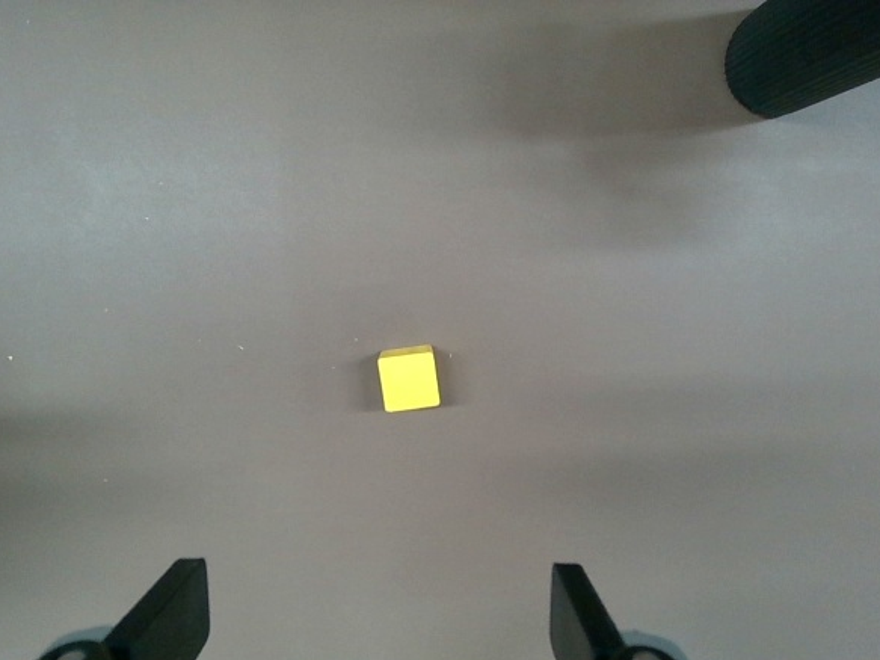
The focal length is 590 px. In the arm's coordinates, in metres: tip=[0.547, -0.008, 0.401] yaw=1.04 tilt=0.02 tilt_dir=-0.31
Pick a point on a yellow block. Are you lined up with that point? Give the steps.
Yellow block: at (408, 379)
Going straight down, the gripper lands at: (405, 376)
Offset right in the image: about 0.002 m
Offset up in the image: about -0.002 m
Image right, in the arm's axes = (cos(yaw), sin(yaw)) = (cos(1.04), sin(1.04)) = (0.506, 0.862)
Image up, in the arm's axes = (-sin(yaw), cos(yaw)) = (-0.862, 0.506)
Move = offset right * image right + offset up * image up = 0.002 * (0.506, 0.862) + (-0.002) * (-0.862, 0.506) = (0.003, 0.001) m
Target = tip + move = (0.547, -0.008) + (0.003, 0.001) = (0.550, -0.007) m
Distance to move = sqrt(0.003^2 + 0.001^2) = 0.003 m
Lined up (within 0.02 m)? 0.003 < 0.02, so yes
